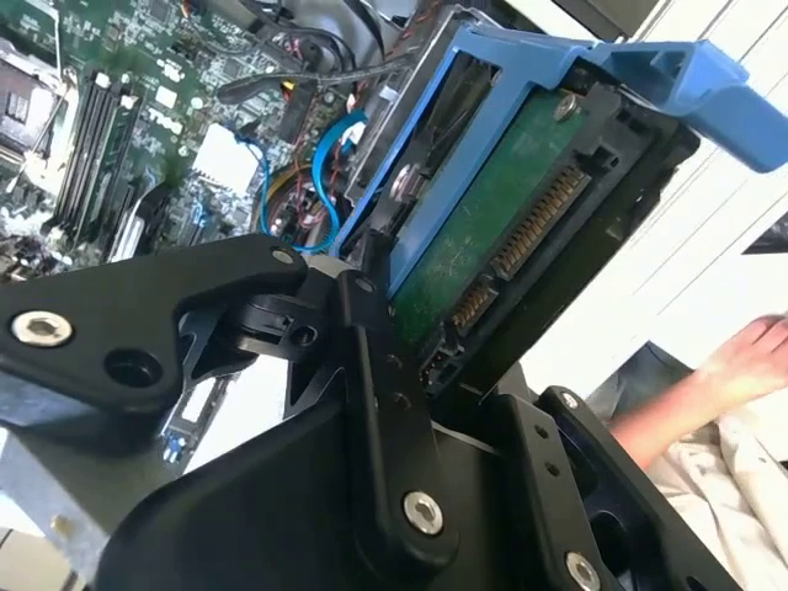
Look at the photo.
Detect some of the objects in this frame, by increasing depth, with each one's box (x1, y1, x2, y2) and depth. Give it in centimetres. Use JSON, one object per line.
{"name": "blue cable", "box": [296, 110, 367, 254], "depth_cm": 29.7}
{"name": "black cable", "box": [186, 18, 262, 57], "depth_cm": 35.9}
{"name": "black cable", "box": [241, 0, 356, 69], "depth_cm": 36.0}
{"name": "black cable", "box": [308, 37, 348, 71], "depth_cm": 36.5}
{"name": "green computer motherboard", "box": [0, 0, 344, 250], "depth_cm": 36.6}

